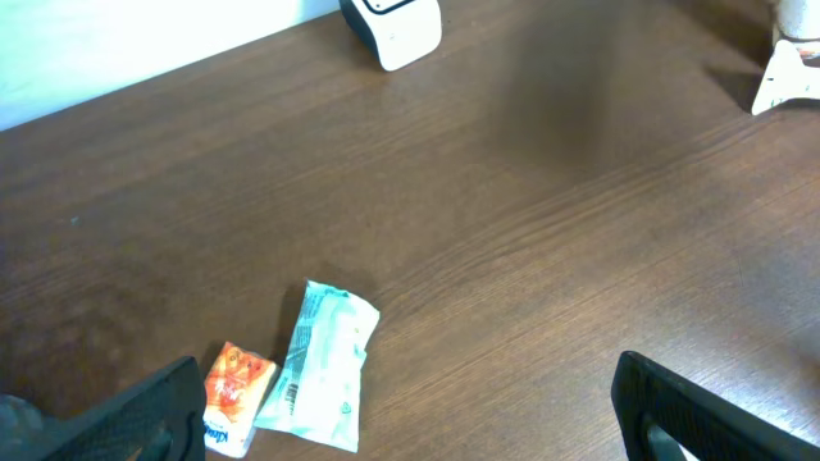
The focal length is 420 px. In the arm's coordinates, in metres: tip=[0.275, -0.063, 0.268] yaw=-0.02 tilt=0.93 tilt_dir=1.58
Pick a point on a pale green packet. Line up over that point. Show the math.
Pale green packet: at (309, 410)
Spot straight below the gripper: (421, 424)
Error right in the image ≈ -0.085 m
Error up in the image ≈ 0.007 m
Image right, in the arm's axes = (cos(yaw), sin(yaw)) = (cos(-0.02), sin(-0.02)) = (1.000, -0.020)
Image up, in the arm's axes = (-sin(yaw), cos(yaw)) = (0.020, 1.000)
Move = error right * image right + error up * image up = -0.085 * (1.000, -0.020) + 0.007 * (0.020, 1.000) = (-0.085, 0.009) m
Goal = tip + move = (0.275, -0.063) + (-0.085, 0.009) = (0.190, -0.054) m
Distance to move = sqrt((-0.085)^2 + 0.009^2) = 0.085 m
Lined up before moving (within 0.02 m)? 0.085 >= 0.02, so no
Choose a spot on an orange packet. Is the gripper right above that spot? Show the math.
Orange packet: at (240, 375)
Spot straight below the gripper: (421, 424)
Error right in the image ≈ -0.145 m
Error up in the image ≈ 0.033 m
Image right, in the arm's axes = (cos(yaw), sin(yaw)) = (cos(-0.02), sin(-0.02)) = (1.000, -0.020)
Image up, in the arm's axes = (-sin(yaw), cos(yaw)) = (0.020, 1.000)
Move = error right * image right + error up * image up = -0.145 * (1.000, -0.020) + 0.033 * (0.020, 1.000) = (-0.144, 0.036) m
Goal = tip + move = (0.275, -0.063) + (-0.144, 0.036) = (0.131, -0.027) m
Distance to move = sqrt((-0.144)^2 + 0.036^2) = 0.148 m
Lined up (within 0.02 m)? 0.148 >= 0.02, so no
